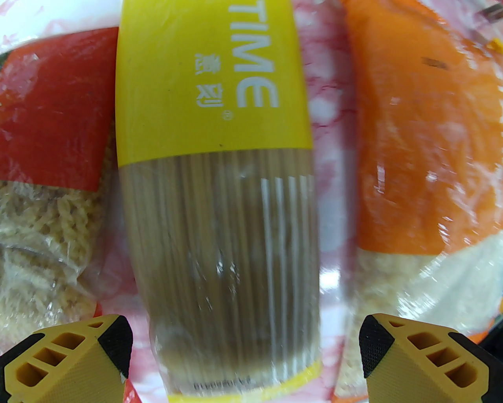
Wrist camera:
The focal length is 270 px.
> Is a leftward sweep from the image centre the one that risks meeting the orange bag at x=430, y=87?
no
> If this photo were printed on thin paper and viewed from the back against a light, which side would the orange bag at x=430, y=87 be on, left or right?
left
